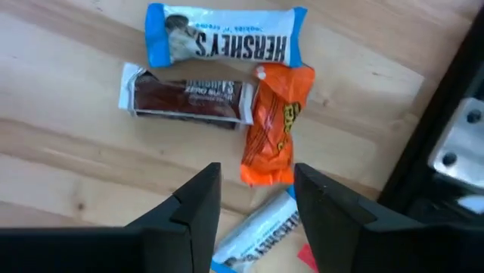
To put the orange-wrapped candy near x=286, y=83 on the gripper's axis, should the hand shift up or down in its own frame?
Up.
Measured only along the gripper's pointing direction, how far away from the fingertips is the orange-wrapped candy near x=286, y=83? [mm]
51 mm forward.
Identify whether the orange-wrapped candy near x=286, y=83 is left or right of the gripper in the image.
Right.
